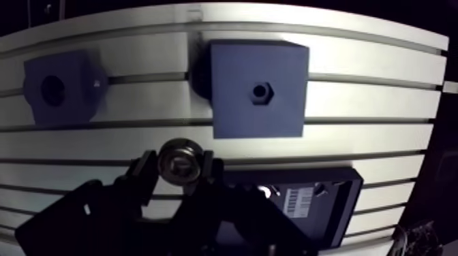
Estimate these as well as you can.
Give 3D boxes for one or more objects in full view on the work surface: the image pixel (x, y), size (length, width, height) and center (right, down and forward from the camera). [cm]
blue plastic block: [63, 88]; [10.4, 7.7, 2.5]; [-17.7, -4.5, 24.0] cm

